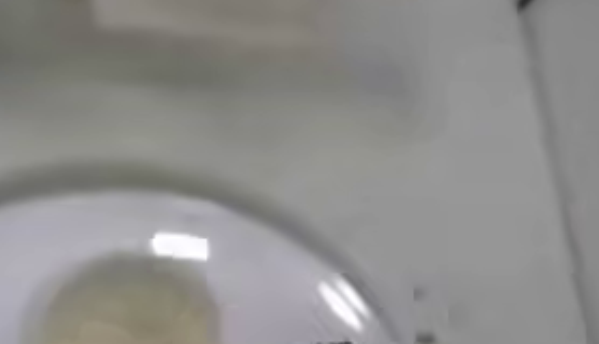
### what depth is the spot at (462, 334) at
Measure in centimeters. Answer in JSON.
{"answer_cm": 43.4}

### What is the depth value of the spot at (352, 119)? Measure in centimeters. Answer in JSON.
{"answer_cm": 44.8}

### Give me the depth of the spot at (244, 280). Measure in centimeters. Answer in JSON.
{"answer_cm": 37.6}

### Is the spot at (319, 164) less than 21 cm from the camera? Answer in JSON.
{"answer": false}

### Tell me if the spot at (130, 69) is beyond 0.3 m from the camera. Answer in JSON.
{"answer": true}

